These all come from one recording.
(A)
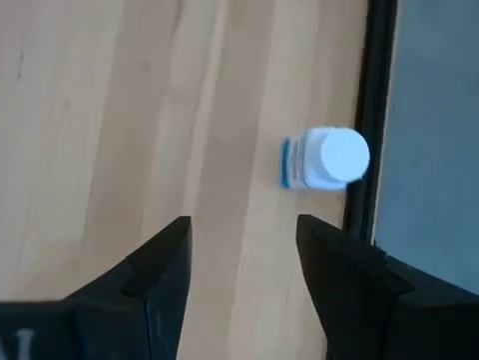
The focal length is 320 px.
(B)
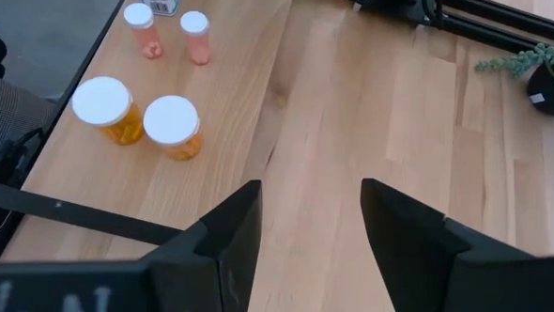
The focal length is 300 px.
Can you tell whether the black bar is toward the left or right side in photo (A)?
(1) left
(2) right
(2) right
